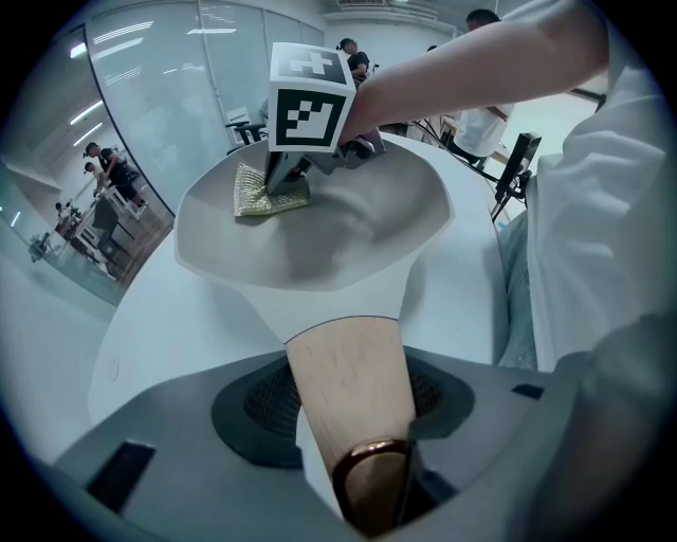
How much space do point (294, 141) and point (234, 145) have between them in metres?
2.534

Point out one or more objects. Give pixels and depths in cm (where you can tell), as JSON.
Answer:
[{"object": "scrubber", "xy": [264, 196], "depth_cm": 22.5}, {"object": "pan", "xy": [349, 237]}]

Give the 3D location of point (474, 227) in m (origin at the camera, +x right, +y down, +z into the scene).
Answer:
(0.269, -0.084, 0.260)

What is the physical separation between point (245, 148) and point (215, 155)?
220.2 centimetres

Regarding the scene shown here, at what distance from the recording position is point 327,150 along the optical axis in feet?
0.452

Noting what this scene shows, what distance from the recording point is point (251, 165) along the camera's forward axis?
0.215 m

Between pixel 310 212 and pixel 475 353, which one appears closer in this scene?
pixel 475 353

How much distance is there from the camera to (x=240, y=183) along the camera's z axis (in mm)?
206

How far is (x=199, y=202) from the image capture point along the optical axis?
157 mm

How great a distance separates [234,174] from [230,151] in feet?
5.761

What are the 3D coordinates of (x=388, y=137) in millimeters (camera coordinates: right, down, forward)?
(194, -531, 521)

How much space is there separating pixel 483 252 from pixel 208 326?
43.7cm

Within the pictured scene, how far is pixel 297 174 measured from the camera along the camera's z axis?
0.643 ft

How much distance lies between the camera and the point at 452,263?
0.712 ft

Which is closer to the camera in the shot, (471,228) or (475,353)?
(475,353)

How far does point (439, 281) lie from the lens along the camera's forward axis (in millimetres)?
202

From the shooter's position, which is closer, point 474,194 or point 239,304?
point 239,304

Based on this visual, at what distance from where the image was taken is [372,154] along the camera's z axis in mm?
184
